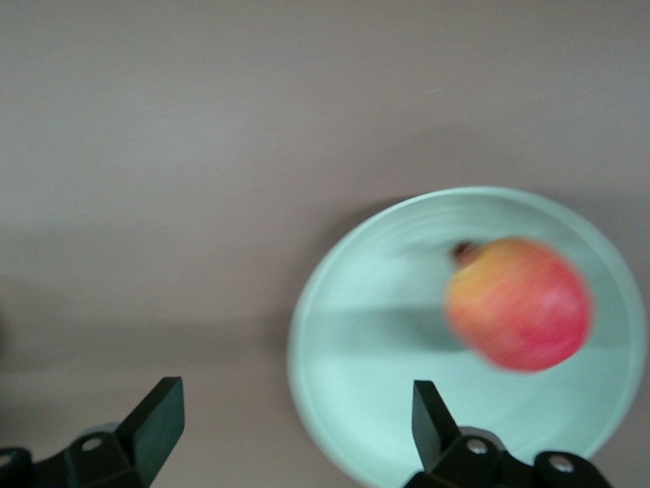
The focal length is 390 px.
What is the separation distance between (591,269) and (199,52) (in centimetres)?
29.8

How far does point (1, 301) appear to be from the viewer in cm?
29.8

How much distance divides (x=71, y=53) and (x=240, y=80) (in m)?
0.118

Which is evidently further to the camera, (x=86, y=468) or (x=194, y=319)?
(x=194, y=319)

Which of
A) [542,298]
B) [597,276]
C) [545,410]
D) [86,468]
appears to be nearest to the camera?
[86,468]

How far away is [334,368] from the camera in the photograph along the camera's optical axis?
27.6cm

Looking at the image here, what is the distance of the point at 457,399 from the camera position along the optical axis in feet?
0.931

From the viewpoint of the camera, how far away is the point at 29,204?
0.285 m

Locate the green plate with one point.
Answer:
(354,398)

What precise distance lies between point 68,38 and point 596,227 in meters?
0.383

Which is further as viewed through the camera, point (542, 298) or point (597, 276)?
point (597, 276)

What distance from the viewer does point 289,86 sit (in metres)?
0.263

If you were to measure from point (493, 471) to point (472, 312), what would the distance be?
5.41 inches

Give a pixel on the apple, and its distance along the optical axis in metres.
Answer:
(518, 303), 0.208 metres

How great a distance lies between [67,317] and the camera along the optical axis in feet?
0.977

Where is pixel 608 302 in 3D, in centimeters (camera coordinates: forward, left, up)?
(25.9, -18.7, -3.8)

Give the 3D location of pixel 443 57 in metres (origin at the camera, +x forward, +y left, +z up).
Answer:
(0.255, -0.075, 0.123)

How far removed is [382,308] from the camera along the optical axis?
0.275 meters

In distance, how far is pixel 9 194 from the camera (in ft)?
0.933
